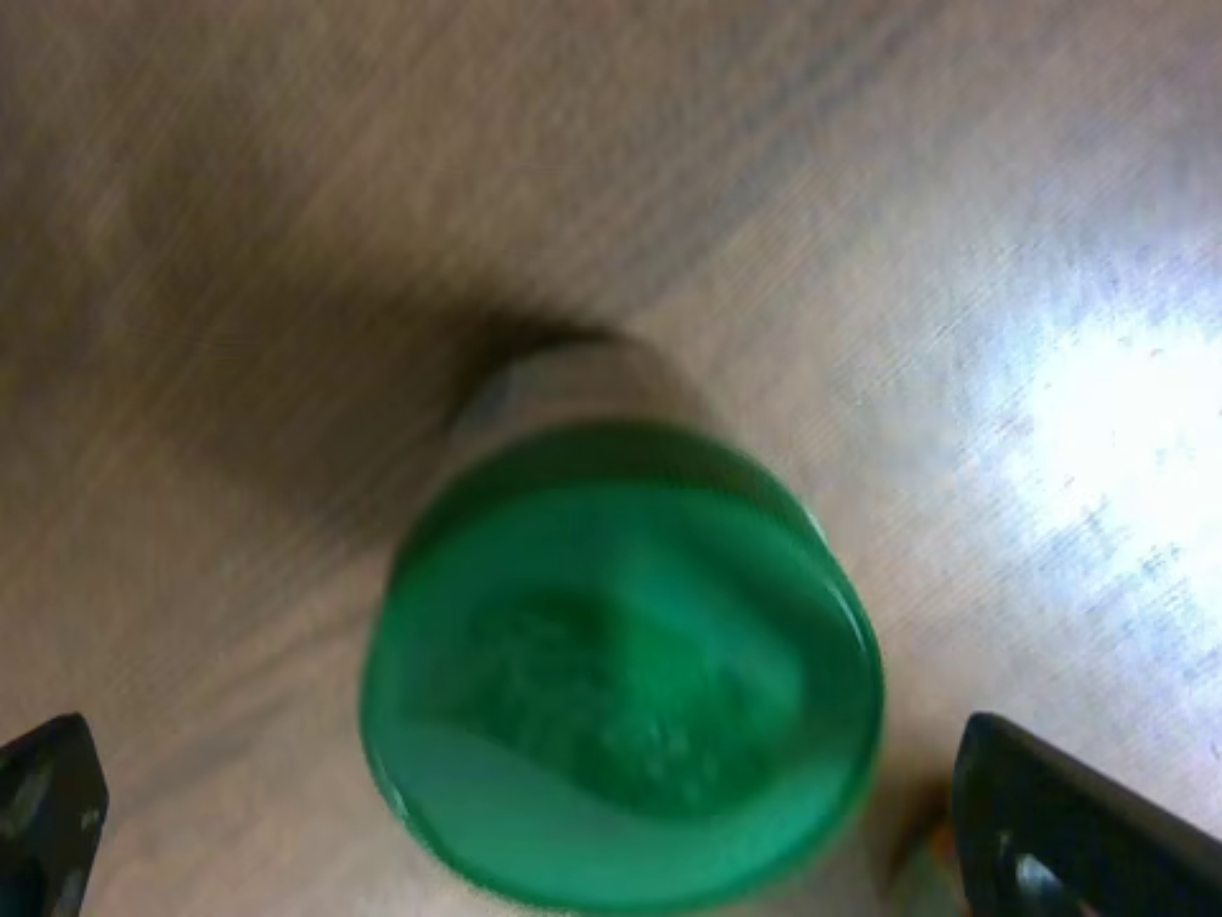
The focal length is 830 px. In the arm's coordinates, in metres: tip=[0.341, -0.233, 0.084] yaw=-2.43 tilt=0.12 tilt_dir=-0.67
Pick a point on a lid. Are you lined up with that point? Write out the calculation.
Lid: at (617, 668)
Spot straight below the gripper: (537, 729)
Gap right in the picture ≈ 0.009 m
Gap up in the picture ≈ 0.009 m
Picture right, in the arm's axes = (cos(yaw), sin(yaw)) = (cos(-2.43), sin(-2.43)) = (-0.757, -0.653)
Picture up, in the arm's axes = (-sin(yaw), cos(yaw)) = (0.653, -0.757)
Move = gap right * picture right + gap up * picture up = 0.009 * (-0.757, -0.653) + 0.009 * (0.653, -0.757) = (-0.001, -0.013) m
New position = tip + move = (0.341, -0.233) + (-0.001, -0.013) = (0.340, -0.246) m
Distance to move = sqrt((-0.001)^2 + (-0.013)^2) = 0.013 m
Lined up (within 0.02 m)? 0.013 < 0.02, so yes
